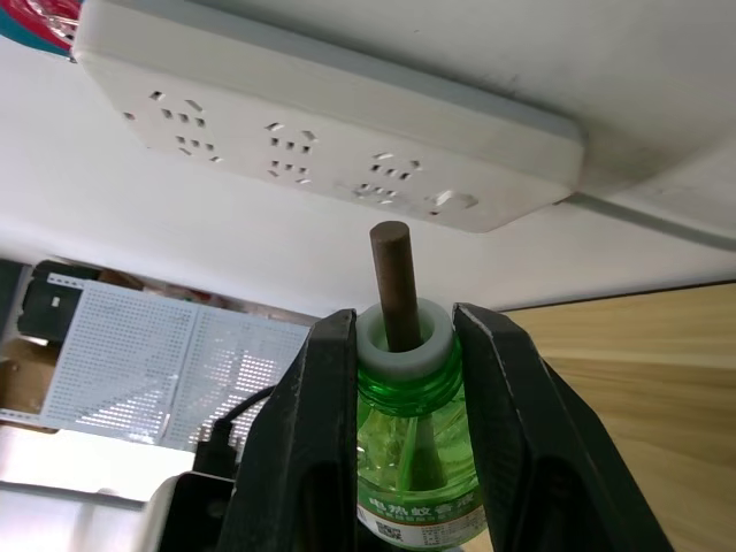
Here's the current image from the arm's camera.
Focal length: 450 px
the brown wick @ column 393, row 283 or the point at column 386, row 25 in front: brown wick @ column 393, row 283
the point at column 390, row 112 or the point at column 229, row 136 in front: point at column 390, row 112
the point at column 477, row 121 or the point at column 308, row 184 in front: point at column 477, row 121
